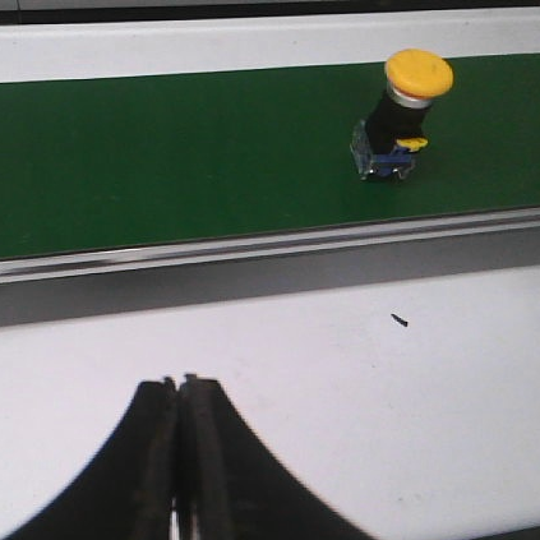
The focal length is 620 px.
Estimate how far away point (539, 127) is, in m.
0.446
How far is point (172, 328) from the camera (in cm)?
41.0
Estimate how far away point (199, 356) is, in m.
0.400
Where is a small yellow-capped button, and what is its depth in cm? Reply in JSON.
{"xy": [419, 73], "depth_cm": 35.0}
